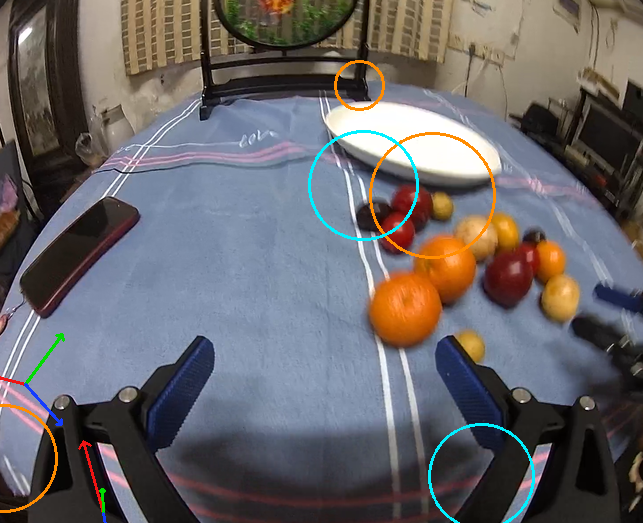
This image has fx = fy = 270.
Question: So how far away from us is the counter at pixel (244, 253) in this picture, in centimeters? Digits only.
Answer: 20.9

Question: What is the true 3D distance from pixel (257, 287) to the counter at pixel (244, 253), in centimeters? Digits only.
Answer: 3.6

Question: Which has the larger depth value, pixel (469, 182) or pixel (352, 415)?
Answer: pixel (469, 182)

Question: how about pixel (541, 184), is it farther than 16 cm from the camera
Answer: yes

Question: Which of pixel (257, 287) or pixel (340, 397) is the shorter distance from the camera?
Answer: pixel (340, 397)

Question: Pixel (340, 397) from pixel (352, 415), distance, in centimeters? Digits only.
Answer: 1.3

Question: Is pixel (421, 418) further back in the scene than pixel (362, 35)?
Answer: no

